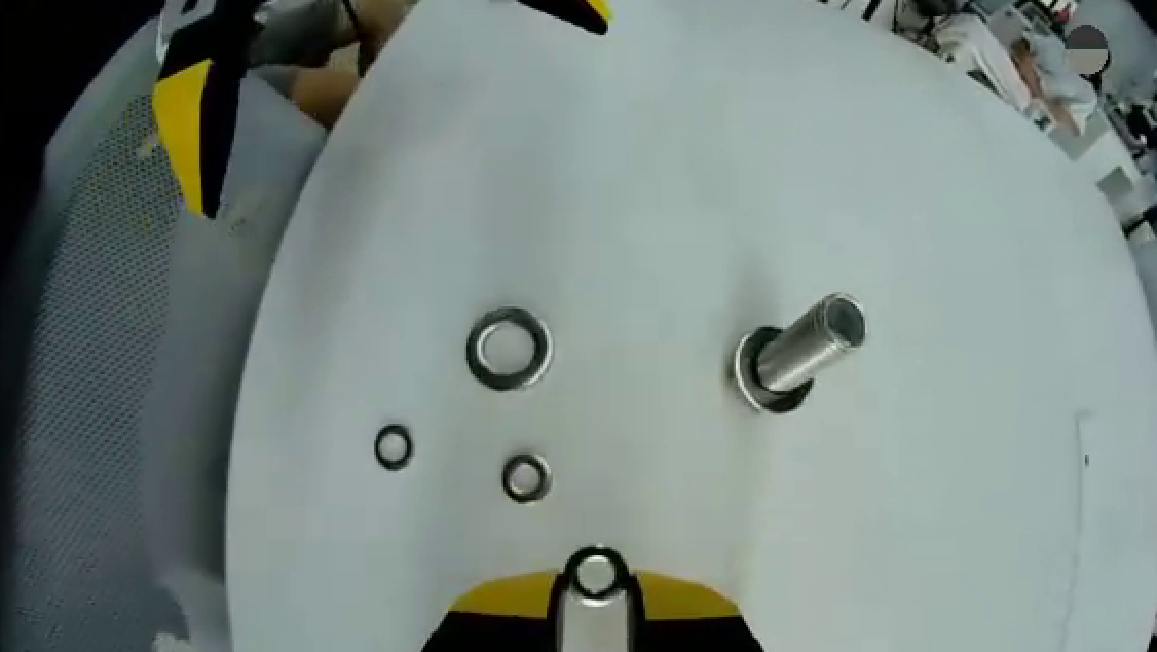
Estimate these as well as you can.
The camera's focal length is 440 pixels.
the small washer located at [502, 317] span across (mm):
35
